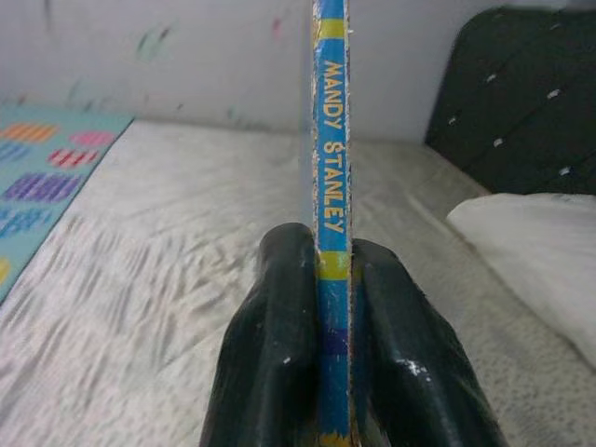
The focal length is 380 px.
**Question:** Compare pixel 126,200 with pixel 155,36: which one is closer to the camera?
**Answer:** pixel 126,200

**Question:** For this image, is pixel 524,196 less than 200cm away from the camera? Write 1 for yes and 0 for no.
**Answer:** 1

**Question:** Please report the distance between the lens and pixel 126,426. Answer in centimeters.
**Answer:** ~44.5cm

